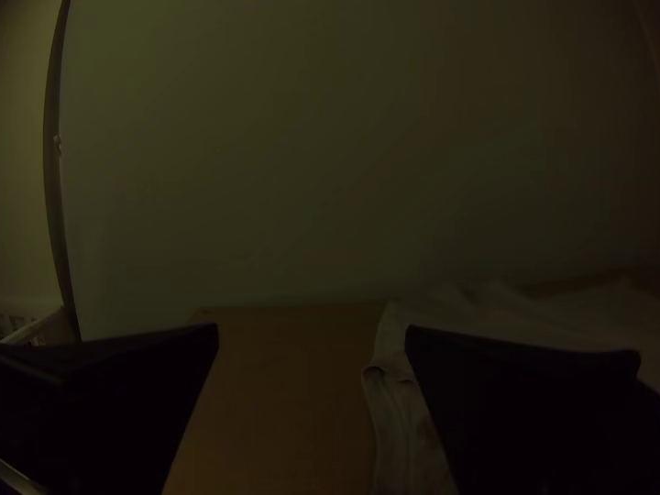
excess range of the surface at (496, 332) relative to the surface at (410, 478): 0.191 metres
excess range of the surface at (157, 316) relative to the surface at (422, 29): 0.098 metres
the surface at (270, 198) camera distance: 0.553 metres
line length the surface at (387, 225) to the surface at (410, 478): 0.442 metres
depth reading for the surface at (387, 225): 0.576 metres
